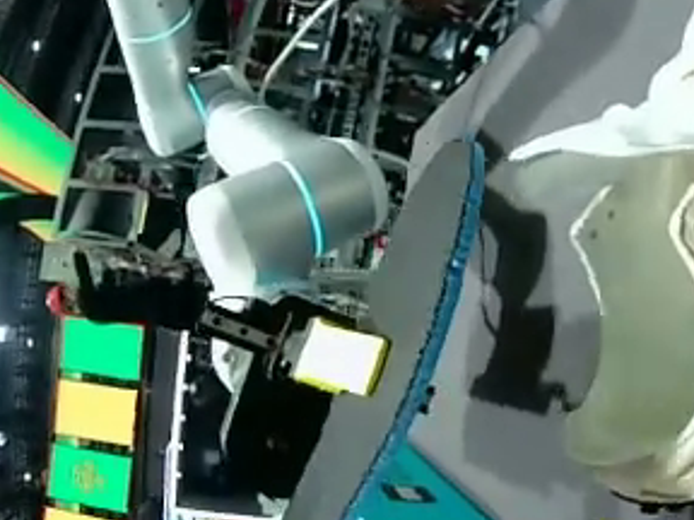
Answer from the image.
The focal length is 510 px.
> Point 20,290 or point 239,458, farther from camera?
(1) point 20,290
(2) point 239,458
(1) point 20,290
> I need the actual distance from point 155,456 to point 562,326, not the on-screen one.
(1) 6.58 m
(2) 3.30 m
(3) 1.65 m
(1) 6.58 m
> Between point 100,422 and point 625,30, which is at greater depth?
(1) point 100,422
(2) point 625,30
(1) point 100,422
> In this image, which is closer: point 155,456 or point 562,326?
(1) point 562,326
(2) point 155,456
(1) point 562,326
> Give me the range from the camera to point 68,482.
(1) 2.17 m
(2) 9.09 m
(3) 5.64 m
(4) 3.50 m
(3) 5.64 m
